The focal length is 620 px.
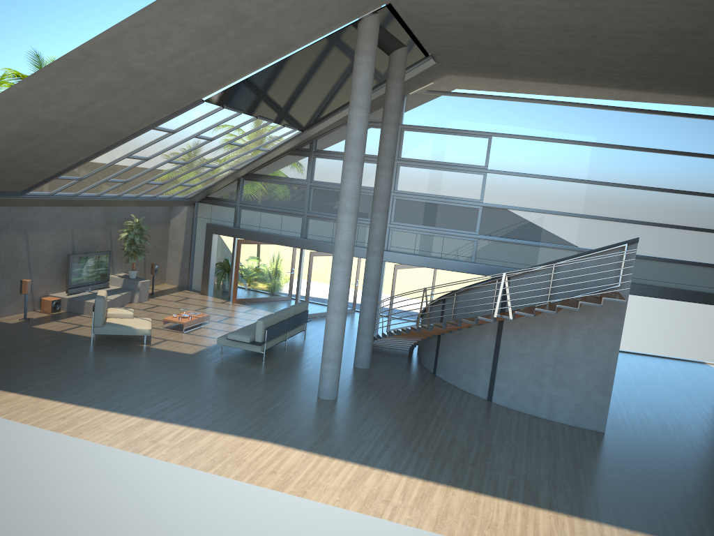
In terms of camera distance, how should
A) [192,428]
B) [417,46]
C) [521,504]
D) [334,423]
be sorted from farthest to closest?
[417,46], [334,423], [192,428], [521,504]

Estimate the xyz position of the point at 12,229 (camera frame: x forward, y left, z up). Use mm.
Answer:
(14403, 8032, 901)

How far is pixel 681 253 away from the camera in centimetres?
1614

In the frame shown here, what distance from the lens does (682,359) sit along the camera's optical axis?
59.6ft

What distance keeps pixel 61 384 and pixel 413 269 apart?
9.87 m

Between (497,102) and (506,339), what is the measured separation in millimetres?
7138

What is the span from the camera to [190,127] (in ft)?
42.1

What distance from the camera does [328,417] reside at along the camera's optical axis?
1067 cm

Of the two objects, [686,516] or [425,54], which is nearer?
[686,516]

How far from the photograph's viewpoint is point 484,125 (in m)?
16.4

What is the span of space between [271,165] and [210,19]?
9.76m

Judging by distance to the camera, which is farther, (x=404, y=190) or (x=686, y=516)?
(x=404, y=190)

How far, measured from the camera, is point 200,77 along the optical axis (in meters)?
10.6

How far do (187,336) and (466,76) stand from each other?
31.8ft

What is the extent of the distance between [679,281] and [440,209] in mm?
6507

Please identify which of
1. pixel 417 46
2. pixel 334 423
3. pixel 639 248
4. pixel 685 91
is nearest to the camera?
pixel 334 423

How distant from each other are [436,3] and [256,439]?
7.62 m

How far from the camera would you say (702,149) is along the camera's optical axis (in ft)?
51.7

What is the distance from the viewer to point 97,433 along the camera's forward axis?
29.7 ft

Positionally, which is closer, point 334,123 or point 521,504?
point 521,504

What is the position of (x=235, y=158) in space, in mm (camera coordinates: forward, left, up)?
(16508, 3248, 2932)

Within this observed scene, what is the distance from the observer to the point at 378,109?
17128 mm

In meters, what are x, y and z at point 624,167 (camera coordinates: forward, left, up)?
(16.03, -6.93, 2.59)
